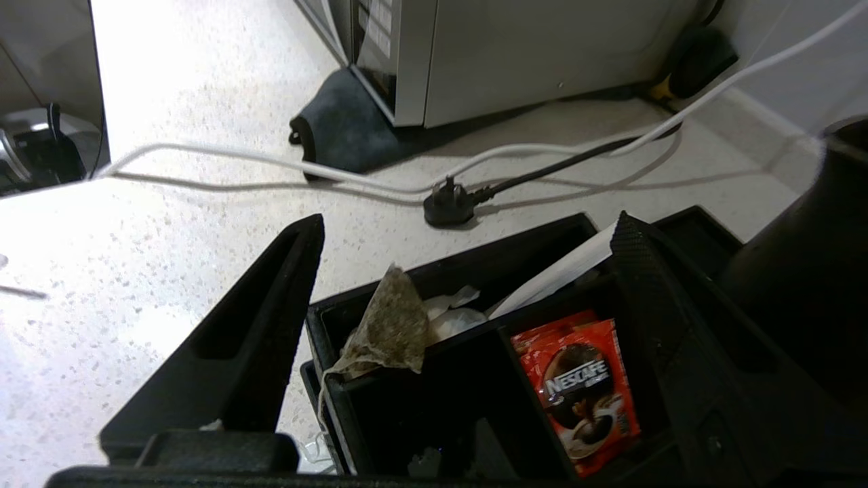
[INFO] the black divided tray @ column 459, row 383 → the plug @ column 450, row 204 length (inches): 6
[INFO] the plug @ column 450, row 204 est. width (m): 0.04
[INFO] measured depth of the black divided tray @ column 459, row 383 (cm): 22
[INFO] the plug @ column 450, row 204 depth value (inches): 14
